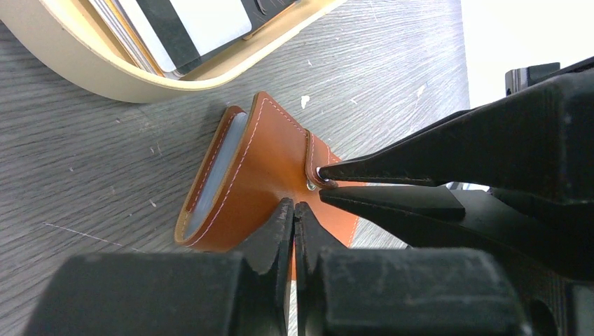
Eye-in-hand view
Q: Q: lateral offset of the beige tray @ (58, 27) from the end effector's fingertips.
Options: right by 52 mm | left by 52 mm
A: left by 52 mm
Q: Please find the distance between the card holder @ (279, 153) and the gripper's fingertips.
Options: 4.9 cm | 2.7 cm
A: 2.7 cm
